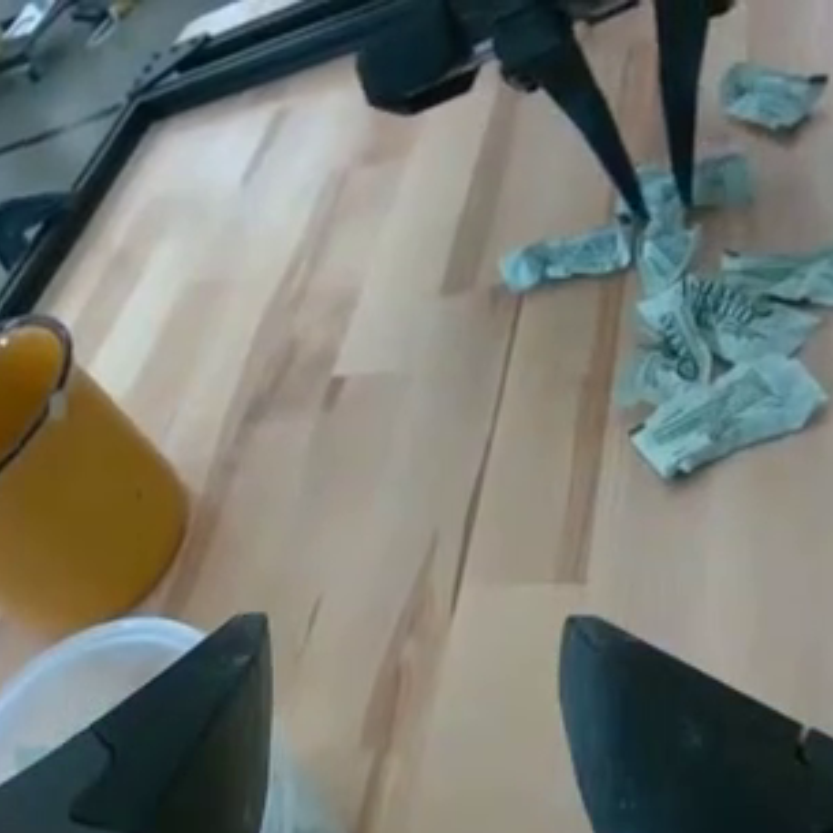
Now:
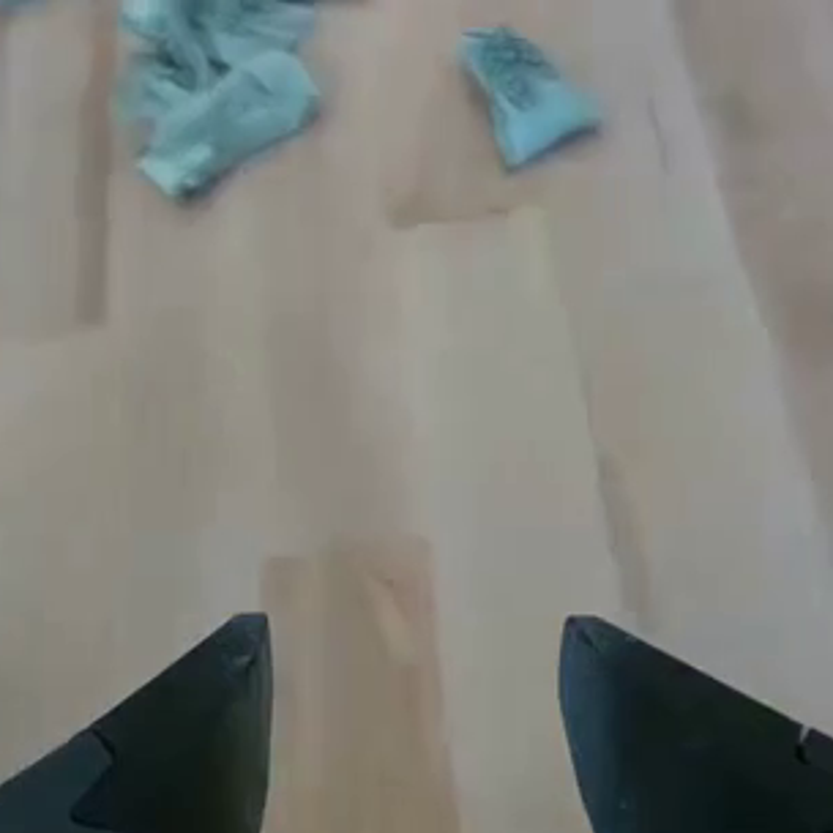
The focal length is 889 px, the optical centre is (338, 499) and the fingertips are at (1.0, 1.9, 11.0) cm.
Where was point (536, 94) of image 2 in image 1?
out of view
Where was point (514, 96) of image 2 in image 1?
out of view
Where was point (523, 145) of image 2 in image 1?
out of view
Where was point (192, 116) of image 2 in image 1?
[691, 405]
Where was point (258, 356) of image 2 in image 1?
[738, 644]
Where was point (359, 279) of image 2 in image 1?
out of view
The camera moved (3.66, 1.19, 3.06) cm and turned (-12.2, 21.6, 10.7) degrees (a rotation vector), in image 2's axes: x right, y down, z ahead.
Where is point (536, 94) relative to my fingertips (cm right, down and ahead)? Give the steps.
Same point in image 1: out of view, so can't triangulate
Depth: about 24.7 cm
Right of the camera: about 5.6 cm
Down from the camera: about -11.4 cm
From the fingertips = (right, down, depth) - fingertips = (5.6, -11.4, 24.7) - (1.0, 1.9, 11.0) = (4.6, -13.3, 13.7) cm
Is that point where the fingertips would close? no
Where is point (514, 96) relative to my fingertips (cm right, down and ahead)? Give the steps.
Same point in image 1: out of view, so can't triangulate
Depth: about 24.8 cm
Right of the camera = (x - centre x) * depth / focal length = (514 - 338) * 24.8 / 889 = 4.9 cm
Down from the camera = (y - centre y) * depth / focal length = (96 - 499) * 24.8 / 889 = -11.2 cm
From the fingertips = (right, down, depth) - fingertips = (4.9, -11.2, 24.8) - (1.0, 1.9, 11.0) = (3.9, -13.1, 13.8) cm
Is that point where the fingertips would close? no
